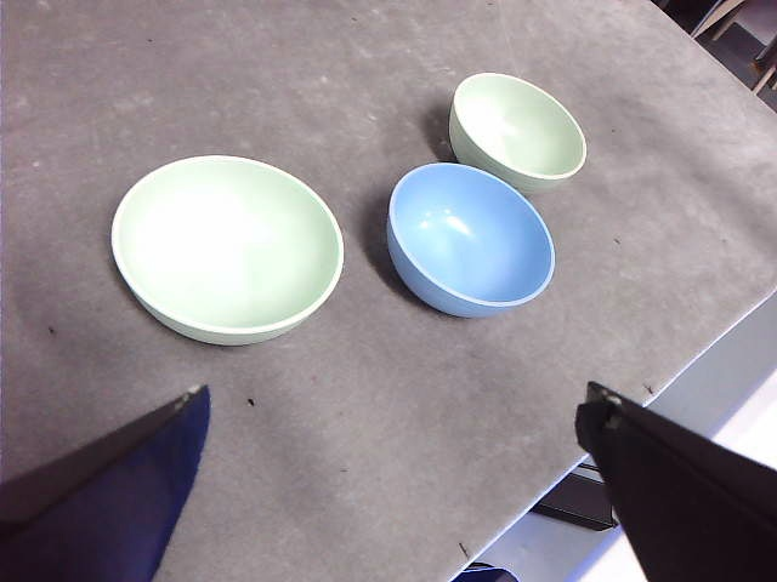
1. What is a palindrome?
It is a word or phrase that reads the same forwards and backwards.
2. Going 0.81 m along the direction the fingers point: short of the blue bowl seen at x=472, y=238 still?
No
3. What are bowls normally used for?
They are normally used for holding or serving food.
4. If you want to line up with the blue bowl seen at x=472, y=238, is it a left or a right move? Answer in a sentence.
For alignment with the blue bowl seen at x=472, y=238, the direction of travel is right.
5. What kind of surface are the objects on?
They are on a flat, mottled grey-brown tabletop.
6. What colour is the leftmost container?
Pale green
